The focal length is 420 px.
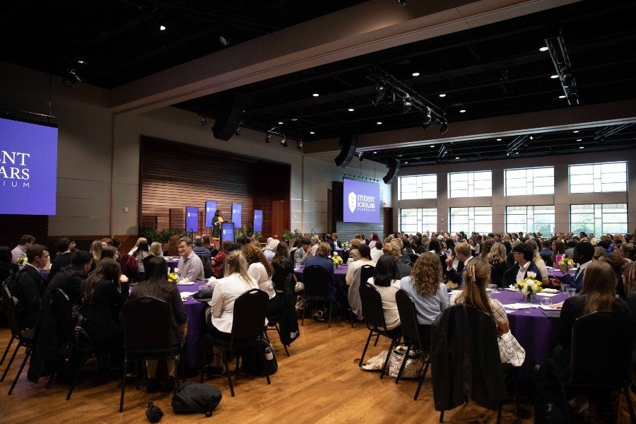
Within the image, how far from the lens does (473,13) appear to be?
5504 millimetres

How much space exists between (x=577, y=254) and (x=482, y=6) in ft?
10.7

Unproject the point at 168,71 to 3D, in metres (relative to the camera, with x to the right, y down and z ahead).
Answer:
(-3.13, -2.94, 8.78)

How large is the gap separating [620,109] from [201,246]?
11034 mm

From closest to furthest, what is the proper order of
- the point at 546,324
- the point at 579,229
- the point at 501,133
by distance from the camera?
the point at 546,324 < the point at 501,133 < the point at 579,229

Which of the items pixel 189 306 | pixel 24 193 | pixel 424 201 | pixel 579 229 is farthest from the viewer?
pixel 424 201

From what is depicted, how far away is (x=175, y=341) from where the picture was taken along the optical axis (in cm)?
357

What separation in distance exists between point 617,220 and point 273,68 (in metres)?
17.4

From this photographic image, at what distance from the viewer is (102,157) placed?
391 inches

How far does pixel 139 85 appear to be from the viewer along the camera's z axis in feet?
30.7

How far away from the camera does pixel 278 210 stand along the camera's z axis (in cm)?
1546

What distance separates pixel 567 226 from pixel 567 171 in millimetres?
2459

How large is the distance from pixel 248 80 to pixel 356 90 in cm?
355

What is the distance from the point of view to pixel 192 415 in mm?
3418

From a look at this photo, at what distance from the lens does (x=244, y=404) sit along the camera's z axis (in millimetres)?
3617

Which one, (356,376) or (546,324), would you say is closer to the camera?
(546,324)

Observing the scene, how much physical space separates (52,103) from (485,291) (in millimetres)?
9688

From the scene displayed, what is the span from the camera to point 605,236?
930 centimetres

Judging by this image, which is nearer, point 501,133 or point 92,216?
point 92,216

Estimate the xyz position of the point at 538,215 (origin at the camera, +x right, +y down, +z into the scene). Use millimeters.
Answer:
(10269, 181, 19562)

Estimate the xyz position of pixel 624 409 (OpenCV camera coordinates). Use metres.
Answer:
(2.03, 1.31, 2.78)

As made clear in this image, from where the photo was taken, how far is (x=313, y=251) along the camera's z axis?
8.33 meters

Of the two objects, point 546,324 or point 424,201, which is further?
point 424,201
